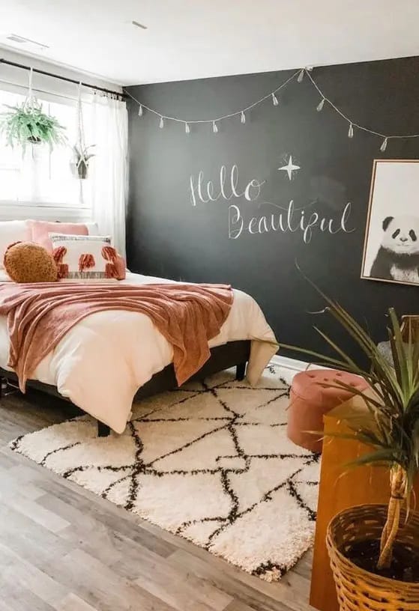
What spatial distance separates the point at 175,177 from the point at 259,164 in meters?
0.92

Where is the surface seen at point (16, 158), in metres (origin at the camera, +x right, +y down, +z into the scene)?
(-1.63, -1.24, 4.46)

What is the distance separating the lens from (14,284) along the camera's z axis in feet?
11.3

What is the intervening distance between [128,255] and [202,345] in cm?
241

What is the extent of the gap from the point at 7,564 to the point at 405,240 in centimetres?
313

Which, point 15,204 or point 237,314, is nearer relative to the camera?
point 237,314

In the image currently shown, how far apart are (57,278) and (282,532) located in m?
2.44

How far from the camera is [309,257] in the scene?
4230 mm

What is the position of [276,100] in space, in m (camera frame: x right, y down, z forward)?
(0.54, -1.63, 4.22)

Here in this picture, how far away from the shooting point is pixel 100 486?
2.36 m

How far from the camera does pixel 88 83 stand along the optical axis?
4.79m

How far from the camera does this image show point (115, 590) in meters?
1.76

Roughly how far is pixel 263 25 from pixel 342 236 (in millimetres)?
1591

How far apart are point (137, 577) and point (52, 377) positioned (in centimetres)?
124

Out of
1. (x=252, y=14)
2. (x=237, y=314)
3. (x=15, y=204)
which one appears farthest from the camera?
(x=15, y=204)

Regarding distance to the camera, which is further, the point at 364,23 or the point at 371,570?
the point at 364,23

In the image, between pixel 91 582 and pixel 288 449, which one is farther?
pixel 288 449

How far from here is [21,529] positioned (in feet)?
6.75

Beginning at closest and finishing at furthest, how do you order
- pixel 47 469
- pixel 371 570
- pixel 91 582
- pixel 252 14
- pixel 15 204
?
pixel 371 570
pixel 91 582
pixel 47 469
pixel 252 14
pixel 15 204

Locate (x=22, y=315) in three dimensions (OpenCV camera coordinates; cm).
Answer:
(-103, 6, 293)

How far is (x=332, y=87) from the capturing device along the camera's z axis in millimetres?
3943

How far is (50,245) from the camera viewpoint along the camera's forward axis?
404cm

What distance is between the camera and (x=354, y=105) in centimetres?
387
